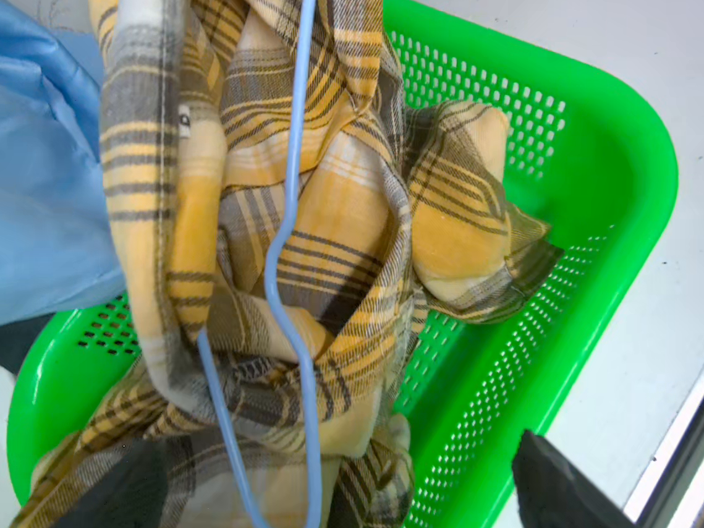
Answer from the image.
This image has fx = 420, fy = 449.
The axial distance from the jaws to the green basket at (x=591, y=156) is 17.6 centimetres.
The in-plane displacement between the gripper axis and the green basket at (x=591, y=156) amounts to 14.8 centimetres to the right and 1.0 centimetres up.
